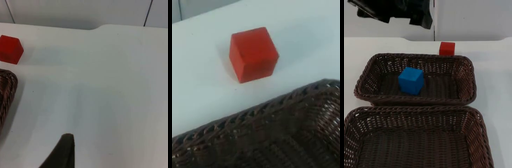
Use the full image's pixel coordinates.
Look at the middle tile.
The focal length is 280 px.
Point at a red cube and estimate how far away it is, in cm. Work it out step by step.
Location: (253, 54)
Edges: (247, 31), (259, 78)
Size in the image = √((259 − 247)² + (78 − 31)²) = 49 px
Actual size ≈ 6.6 cm
Depth = focal length × actual size ÷ size in the image = 280 × 6.6 ÷ 49 = 37.7 cm
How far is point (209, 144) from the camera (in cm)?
29.6
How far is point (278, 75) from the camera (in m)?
0.40
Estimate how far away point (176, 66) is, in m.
0.40
